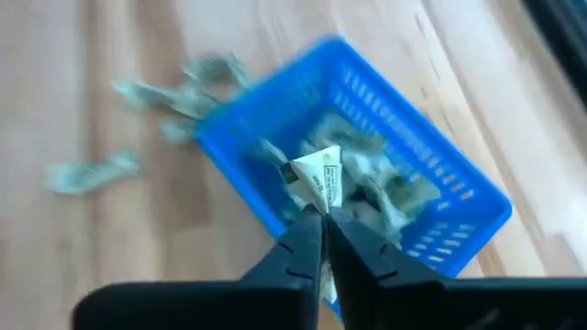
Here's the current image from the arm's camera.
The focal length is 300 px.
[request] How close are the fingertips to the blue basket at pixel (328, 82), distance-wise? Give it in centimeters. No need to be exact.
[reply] 14
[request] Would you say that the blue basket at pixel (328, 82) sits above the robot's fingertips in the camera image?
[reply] yes
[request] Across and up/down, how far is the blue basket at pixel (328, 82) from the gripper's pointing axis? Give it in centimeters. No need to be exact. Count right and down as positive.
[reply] (1, -4)
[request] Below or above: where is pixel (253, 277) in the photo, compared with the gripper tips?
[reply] below
